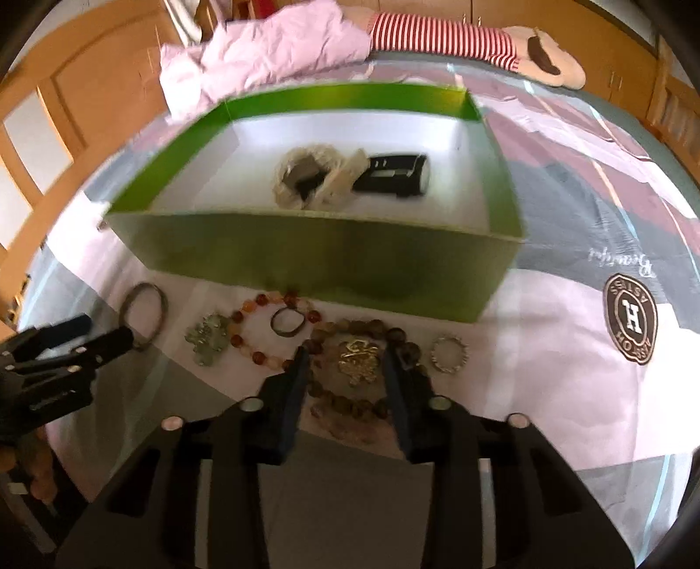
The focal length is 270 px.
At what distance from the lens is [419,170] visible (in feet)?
0.596

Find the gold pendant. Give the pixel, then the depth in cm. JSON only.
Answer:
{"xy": [360, 358], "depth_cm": 13.9}

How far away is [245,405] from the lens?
0.244ft

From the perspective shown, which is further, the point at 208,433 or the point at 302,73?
the point at 302,73

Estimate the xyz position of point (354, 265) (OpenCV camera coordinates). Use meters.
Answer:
(0.004, -0.009, 0.122)

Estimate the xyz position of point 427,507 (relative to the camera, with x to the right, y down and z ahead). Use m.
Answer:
(0.039, 0.108, 0.093)

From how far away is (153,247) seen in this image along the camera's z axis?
15.8 cm

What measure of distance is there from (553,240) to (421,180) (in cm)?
12.0

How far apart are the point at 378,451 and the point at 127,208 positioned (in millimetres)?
251

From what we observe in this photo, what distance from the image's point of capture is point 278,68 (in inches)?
17.49

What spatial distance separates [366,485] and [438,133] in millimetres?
291

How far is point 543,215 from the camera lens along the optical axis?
18.2cm

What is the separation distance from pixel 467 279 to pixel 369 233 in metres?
0.048

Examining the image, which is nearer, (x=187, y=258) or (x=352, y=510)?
(x=352, y=510)

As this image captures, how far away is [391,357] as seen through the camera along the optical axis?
10.3 centimetres

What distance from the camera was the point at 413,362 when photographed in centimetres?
13.4

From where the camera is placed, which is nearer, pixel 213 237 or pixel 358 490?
pixel 358 490

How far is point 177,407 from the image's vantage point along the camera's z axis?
0.433 feet
